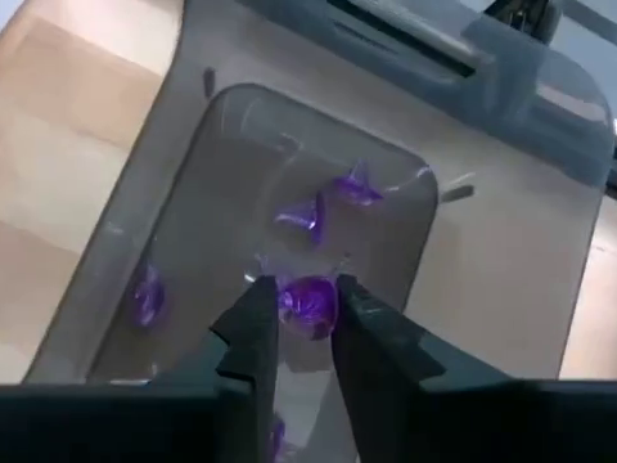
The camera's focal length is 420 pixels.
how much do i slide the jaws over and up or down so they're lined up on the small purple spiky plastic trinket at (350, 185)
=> 2.5 centimetres right, 0.6 centimetres up.
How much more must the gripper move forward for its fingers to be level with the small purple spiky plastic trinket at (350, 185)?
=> 9.2 centimetres.
